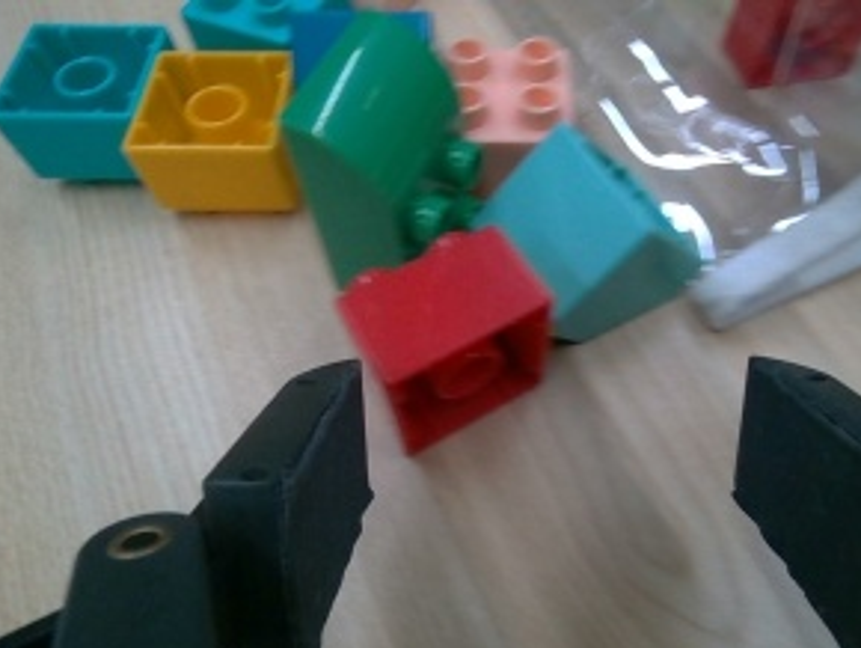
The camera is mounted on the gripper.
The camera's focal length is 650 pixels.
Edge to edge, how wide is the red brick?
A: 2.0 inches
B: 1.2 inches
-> B: 1.2 inches
